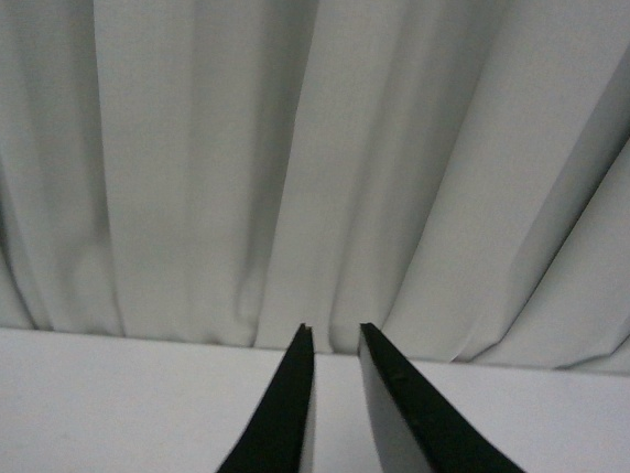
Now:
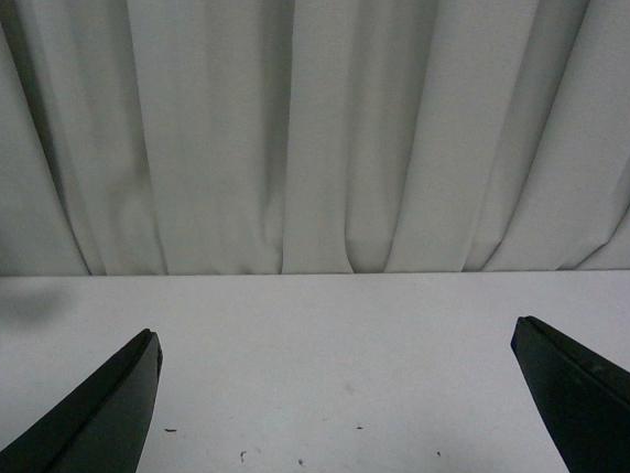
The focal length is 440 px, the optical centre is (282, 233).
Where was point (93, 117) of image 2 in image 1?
[44, 168]
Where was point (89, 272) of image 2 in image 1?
[34, 328]
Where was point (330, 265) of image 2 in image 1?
hidden
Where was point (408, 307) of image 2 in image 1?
hidden
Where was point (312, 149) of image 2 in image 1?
[304, 232]
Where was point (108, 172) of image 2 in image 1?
[60, 228]
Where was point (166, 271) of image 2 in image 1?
[123, 333]
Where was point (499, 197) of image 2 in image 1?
[505, 296]
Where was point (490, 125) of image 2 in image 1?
[512, 230]
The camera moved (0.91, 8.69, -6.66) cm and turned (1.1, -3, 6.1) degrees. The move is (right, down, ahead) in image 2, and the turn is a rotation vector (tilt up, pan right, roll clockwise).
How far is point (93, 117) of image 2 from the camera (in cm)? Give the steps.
In image 1: (44, 168)
Lens distortion: small
Without the rotation = (44, 168) rotated by (-1.1, 3, -6.1) degrees = (69, 202)
Disparity in y = 202 − 117 = 85 px
Pixels from centre = 202 − 233 = -31 px
Depth = (focal length × move down − pixels from centre × move ahead) ÷ disparity = (440 × 8.69 − (-31) × (-6.66)) ÷ 85 = (3823.6 − 206.46) ÷ 85 = 3617.14 ÷ 85 = 42.6 cm
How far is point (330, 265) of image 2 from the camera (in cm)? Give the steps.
In image 1: hidden, so can't triangulate
Depth by eye ≈ 54.9 cm
